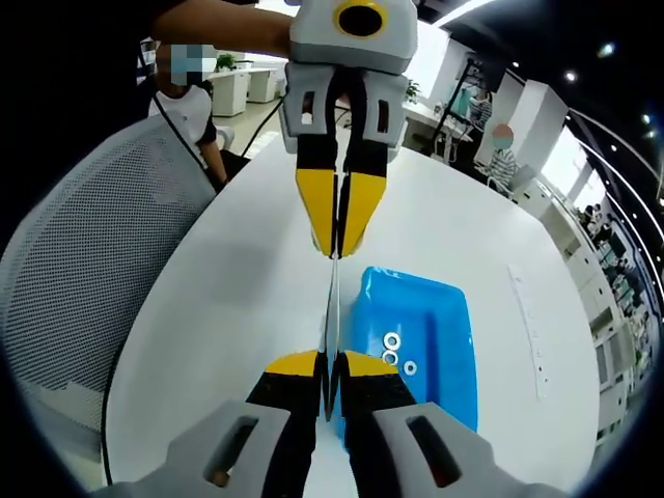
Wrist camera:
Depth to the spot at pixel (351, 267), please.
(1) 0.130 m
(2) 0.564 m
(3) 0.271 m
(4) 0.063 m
3
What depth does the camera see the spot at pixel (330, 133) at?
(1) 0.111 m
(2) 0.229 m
1
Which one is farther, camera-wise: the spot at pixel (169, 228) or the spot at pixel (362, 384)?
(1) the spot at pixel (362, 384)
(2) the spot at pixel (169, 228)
2
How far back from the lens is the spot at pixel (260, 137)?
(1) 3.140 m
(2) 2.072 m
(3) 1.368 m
2
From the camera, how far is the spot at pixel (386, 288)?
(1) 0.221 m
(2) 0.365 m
1
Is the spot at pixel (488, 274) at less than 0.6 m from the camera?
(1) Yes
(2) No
1
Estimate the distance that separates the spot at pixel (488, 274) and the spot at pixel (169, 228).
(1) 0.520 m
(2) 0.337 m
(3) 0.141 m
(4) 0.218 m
1
